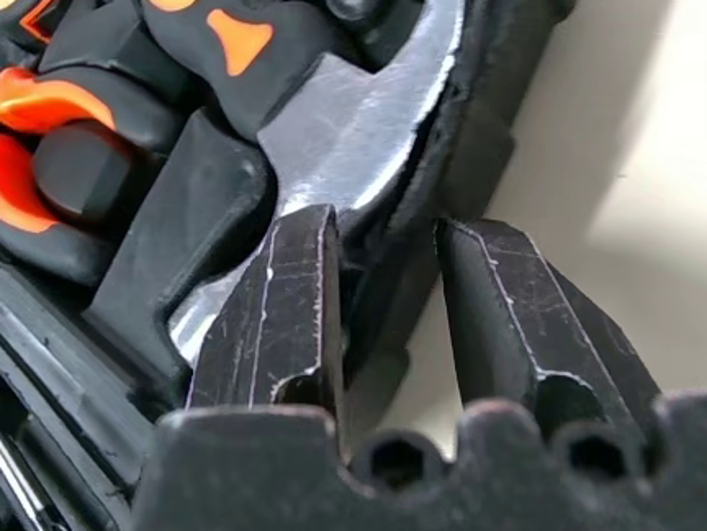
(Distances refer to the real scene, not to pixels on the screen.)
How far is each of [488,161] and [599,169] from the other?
0.02 meters

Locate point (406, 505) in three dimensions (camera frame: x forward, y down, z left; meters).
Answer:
(0.052, 0.019, -0.004)

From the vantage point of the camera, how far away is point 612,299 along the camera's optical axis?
11.8 centimetres

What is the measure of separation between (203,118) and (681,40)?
0.10m

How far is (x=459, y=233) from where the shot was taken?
0.10m

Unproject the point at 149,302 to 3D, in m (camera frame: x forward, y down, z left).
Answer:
(0.140, 0.008, 0.044)

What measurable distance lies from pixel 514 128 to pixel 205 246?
0.07 m

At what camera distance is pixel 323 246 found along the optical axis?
88 mm

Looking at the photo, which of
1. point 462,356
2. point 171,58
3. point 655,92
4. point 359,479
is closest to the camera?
point 359,479

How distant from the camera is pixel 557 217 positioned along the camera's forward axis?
0.421 feet

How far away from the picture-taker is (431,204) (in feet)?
0.37

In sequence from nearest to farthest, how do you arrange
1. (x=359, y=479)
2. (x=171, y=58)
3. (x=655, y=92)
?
(x=359, y=479)
(x=655, y=92)
(x=171, y=58)

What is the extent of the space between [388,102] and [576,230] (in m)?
0.04

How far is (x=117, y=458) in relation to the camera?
0.448 ft

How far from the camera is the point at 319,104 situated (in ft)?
0.41

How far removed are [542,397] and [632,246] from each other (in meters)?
0.07

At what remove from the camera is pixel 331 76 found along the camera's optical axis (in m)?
0.12

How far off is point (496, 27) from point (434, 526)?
87mm

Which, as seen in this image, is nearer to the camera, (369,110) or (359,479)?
(359,479)

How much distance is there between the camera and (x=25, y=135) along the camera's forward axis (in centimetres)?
18.9

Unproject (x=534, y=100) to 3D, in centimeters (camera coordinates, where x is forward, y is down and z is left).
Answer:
(14.1, -3.7, -4.0)

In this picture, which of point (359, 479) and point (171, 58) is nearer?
point (359, 479)
